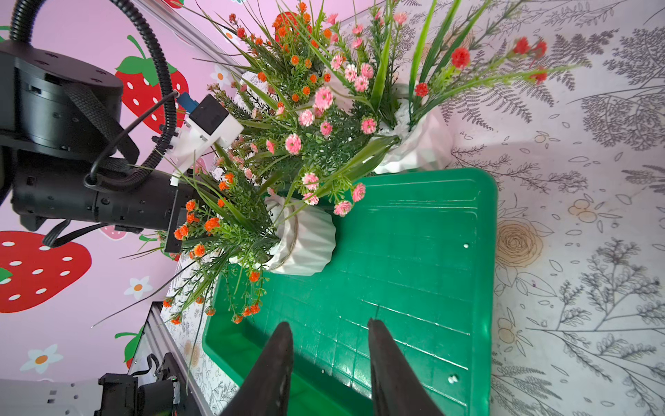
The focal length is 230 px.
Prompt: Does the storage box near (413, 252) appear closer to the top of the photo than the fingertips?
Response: yes

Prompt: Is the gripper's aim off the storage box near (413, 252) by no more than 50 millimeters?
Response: no

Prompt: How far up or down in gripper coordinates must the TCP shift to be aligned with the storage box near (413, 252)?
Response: down 72 millimeters

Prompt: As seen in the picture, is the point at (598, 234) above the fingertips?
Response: yes

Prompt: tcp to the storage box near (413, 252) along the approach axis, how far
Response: 147 millimeters

